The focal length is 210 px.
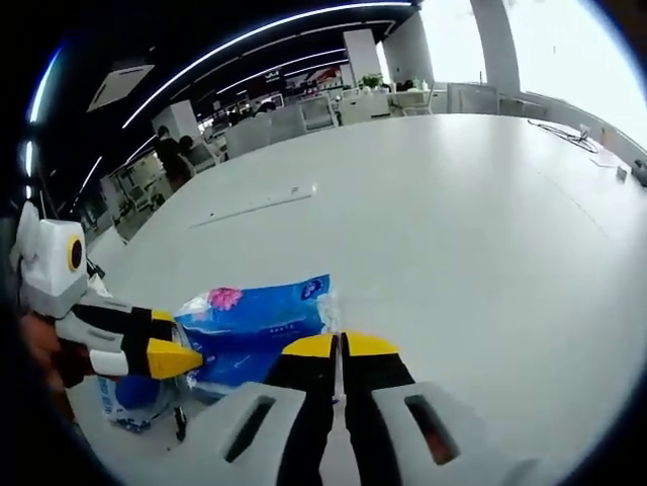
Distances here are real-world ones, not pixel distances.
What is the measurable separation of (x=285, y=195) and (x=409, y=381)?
1.233 ft

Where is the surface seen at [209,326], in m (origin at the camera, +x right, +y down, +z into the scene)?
(-0.104, 0.075, 0.144)

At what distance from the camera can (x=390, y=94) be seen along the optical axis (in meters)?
2.578

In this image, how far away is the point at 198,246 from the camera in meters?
0.338

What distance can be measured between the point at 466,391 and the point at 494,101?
1991 mm

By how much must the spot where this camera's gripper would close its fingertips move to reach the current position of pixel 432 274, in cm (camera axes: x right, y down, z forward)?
(8.1, -1.9, 5.7)

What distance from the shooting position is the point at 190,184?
83.7 centimetres

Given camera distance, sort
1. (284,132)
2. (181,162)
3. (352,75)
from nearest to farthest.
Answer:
1. (284,132)
2. (181,162)
3. (352,75)

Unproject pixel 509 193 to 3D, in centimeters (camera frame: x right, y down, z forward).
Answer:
(27.0, -6.5, 24.5)

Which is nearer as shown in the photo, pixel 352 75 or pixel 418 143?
pixel 418 143

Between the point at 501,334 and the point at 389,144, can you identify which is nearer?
the point at 501,334

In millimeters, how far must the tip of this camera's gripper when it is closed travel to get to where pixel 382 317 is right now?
49

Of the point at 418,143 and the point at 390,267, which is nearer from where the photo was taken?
the point at 390,267

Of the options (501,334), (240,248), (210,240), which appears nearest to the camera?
(501,334)

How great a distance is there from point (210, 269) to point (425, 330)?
0.930 ft

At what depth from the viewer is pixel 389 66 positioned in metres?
4.450

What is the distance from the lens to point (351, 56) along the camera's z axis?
4077 millimetres

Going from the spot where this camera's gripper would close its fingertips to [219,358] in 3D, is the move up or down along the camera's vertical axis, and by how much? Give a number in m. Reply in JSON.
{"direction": "down", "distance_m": 0.042}

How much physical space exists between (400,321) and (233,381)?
14.0 centimetres

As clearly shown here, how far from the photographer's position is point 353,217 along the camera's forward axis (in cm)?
28.8

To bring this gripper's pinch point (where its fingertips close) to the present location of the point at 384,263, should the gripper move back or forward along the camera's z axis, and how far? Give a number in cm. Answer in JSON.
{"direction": "forward", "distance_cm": 8.4}

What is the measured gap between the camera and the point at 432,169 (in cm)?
35.2

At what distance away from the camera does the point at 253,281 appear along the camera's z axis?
0.235 metres

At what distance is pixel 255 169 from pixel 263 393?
0.663 m

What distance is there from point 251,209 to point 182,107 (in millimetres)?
5530

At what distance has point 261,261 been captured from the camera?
0.856ft

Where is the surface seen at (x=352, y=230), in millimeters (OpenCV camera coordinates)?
(22, -7, 267)
